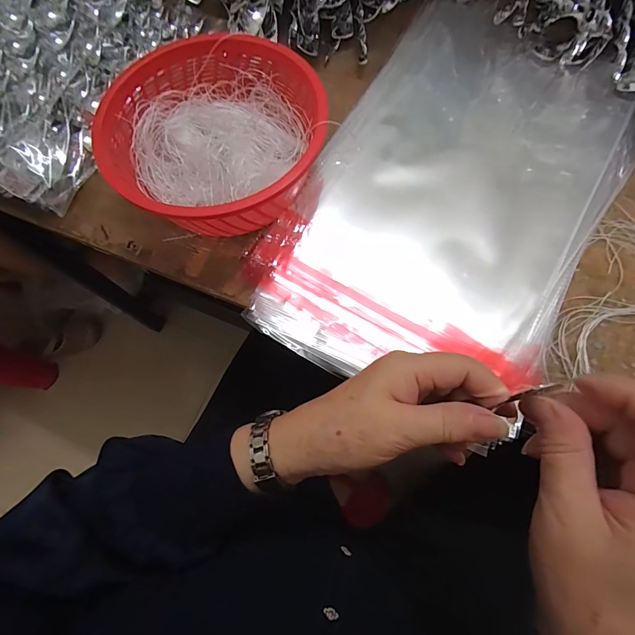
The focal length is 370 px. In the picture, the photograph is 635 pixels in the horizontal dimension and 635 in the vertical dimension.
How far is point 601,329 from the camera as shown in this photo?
303 millimetres

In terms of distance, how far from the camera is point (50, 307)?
0.935 m

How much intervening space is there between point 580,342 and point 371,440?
0.696 feet

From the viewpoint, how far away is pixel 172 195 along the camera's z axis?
0.334 m

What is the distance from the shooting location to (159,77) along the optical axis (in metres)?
0.327

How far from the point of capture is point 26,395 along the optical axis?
1010mm

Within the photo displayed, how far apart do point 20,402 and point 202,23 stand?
106.0cm

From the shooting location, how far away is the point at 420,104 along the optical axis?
373 millimetres

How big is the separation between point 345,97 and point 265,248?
0.196 metres

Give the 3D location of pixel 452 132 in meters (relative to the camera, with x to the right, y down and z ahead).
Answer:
(0.131, -0.180, 0.362)

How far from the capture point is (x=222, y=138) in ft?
1.081

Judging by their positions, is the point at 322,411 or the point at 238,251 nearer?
the point at 322,411

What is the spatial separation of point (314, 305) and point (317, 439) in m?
0.131

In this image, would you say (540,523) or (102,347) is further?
(102,347)

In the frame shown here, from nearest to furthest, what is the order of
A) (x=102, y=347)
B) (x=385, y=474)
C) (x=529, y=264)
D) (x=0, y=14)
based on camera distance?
(x=529, y=264)
(x=0, y=14)
(x=385, y=474)
(x=102, y=347)

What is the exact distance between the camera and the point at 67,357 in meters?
1.018

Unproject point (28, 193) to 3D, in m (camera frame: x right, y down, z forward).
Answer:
(-0.261, -0.112, 0.336)

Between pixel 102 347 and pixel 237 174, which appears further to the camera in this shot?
pixel 102 347

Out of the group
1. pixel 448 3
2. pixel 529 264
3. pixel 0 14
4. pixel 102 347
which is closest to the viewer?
pixel 529 264

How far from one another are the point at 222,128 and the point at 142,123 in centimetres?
6.9

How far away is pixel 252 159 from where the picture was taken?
33.1 cm

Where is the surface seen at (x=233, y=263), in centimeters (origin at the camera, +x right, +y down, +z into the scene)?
(-7.5, -4.8, 33.4)

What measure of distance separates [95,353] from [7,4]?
861mm
